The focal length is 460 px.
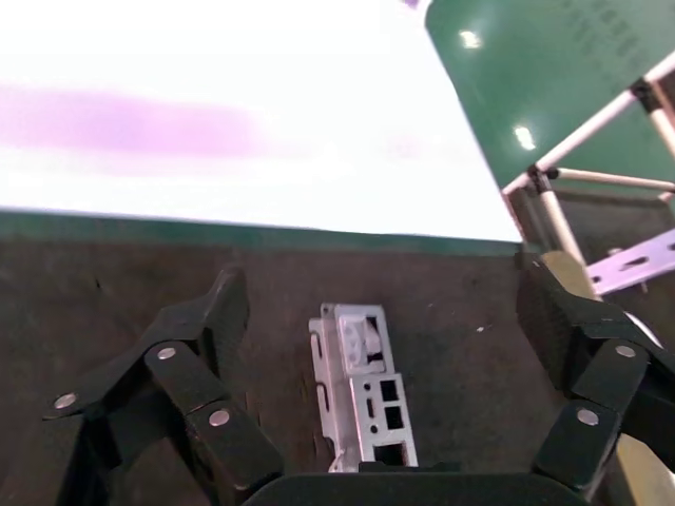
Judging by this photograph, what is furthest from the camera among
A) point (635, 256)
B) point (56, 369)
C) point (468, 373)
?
point (635, 256)

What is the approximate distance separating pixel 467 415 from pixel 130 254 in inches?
7.77

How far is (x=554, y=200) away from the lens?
3.916 ft

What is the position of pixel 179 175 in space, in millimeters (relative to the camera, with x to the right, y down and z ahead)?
(-122, -60, 363)

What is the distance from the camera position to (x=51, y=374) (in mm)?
177

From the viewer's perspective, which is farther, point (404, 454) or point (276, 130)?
point (276, 130)

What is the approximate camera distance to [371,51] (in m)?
0.549

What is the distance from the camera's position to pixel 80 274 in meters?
0.195

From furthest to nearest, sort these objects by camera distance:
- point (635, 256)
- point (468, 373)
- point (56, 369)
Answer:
point (635, 256), point (468, 373), point (56, 369)

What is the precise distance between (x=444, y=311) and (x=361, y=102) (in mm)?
305

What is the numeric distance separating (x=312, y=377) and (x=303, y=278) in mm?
51

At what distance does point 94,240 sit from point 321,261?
0.108 metres

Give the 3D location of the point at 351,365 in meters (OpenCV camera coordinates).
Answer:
(0.007, 0.055, 0.225)

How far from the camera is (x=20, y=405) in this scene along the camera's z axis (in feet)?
0.557

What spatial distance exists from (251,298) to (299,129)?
10.29 inches

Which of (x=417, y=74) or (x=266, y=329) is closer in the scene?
(x=266, y=329)

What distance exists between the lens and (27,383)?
173 mm

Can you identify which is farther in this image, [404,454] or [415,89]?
[415,89]

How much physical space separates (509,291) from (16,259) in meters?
0.273

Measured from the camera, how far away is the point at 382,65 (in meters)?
0.547

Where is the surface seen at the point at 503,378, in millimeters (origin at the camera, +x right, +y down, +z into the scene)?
(103, 78, 279)

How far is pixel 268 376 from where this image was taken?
0.214 m

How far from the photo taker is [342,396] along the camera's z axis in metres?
0.219
